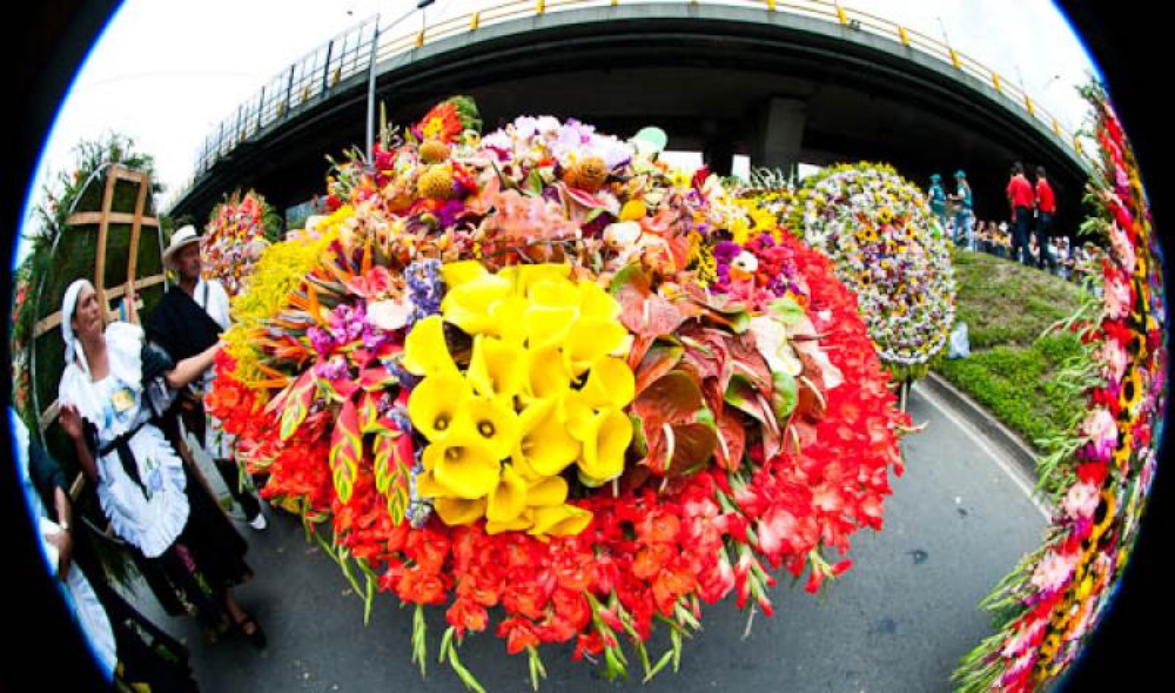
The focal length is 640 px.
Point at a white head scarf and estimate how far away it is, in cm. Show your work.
Pixel: (68, 329)
Endpoints: (74, 282), (87, 375)
Apparent size = sqrt((87 - 74)**2 + (375 - 282)**2) = 94 px
True size ~ 35.6 cm
Depth = focal length * true size / apparent size = 640 * 35.6 / 94 = 242.4 cm
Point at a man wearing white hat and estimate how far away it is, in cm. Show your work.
Pixel: (191, 336)
Endpoints: (176, 231), (253, 527)
Apparent size = sqrt((253 - 176)**2 + (527 - 231)**2) = 306 px
True size ~ 148.5 cm
Depth = focal length * true size / apparent size = 640 * 148.5 / 306 = 310.6 cm
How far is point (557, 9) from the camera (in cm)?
301.4
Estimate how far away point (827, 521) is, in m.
2.997
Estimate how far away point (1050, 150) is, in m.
2.817
